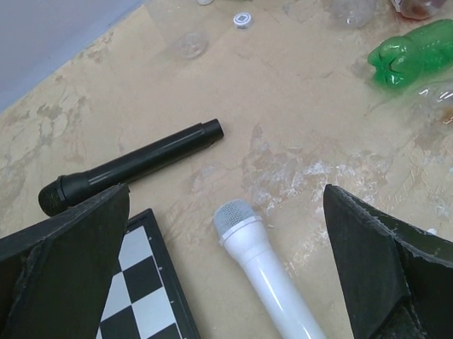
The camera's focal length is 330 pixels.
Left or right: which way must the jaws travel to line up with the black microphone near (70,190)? left
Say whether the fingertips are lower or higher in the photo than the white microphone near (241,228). higher
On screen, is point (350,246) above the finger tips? no
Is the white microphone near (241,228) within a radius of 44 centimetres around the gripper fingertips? yes
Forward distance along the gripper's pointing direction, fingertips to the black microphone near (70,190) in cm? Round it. 13 centimetres
